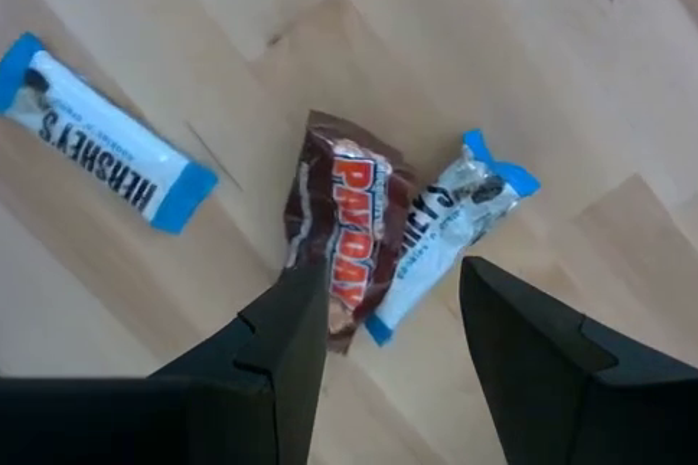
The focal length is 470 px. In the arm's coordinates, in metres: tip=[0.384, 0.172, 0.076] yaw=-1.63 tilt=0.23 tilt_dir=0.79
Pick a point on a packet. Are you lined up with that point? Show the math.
Packet: pixel (351, 196)
Spot straight below the gripper: (421, 218)
Gap right in the picture ~ -0.023 m
Gap up in the picture ~ 0.010 m
Picture right, in the arm's axes = (cos(yaw), sin(yaw)) = (cos(-1.63), sin(-1.63)) = (-0.059, -0.998)
Picture up, in the arm's axes = (-sin(yaw), cos(yaw)) = (0.998, -0.059)
Move = gap right * picture right + gap up * picture up = -0.023 * (-0.059, -0.998) + 0.010 * (0.998, -0.059) = (0.011, 0.022) m
New position = tip + move = (0.384, 0.172) + (0.011, 0.022) = (0.395, 0.194) m
Length of the move = sqrt(0.011**2 + 0.022**2) = 0.025 m
Lined up (within 0.02 m)? 0.025 >= 0.02, so no
